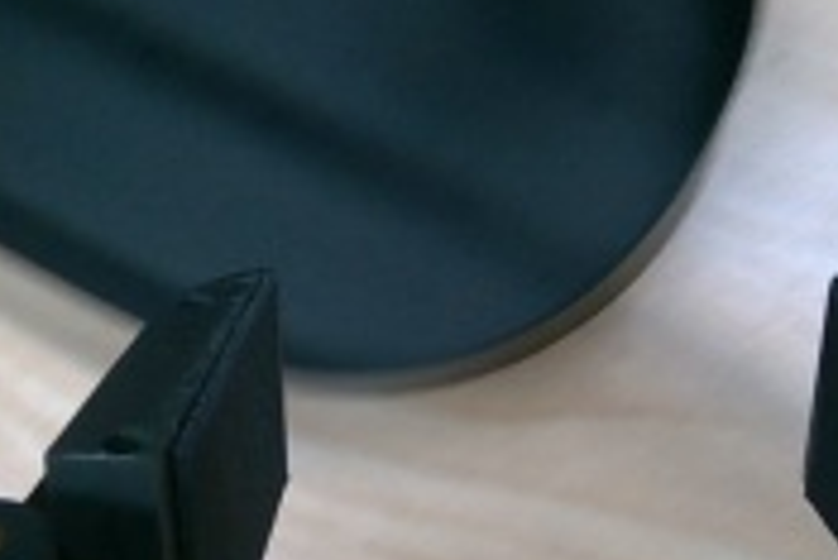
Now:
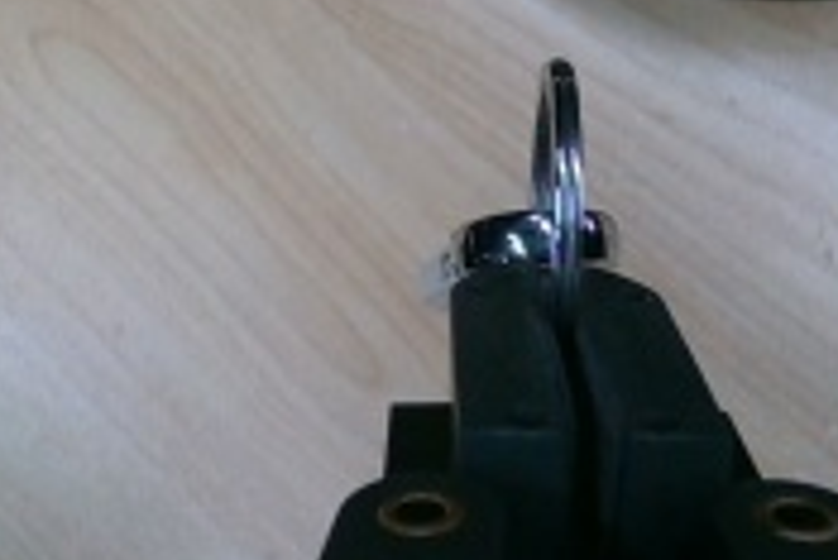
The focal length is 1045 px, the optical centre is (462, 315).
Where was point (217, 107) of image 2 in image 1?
out of view
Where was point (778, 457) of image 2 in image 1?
out of view
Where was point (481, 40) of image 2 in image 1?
hidden
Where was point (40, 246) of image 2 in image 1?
out of view
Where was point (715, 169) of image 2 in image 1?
out of view
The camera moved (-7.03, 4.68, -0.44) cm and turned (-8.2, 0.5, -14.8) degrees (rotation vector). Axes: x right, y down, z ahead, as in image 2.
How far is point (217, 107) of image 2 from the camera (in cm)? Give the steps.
Match in image 1: out of view, so can't triangulate
Estimated depth ≈ 21.6 cm
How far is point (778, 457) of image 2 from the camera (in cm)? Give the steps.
Match in image 1: out of view, so can't triangulate
Estimated depth ≈ 20.4 cm
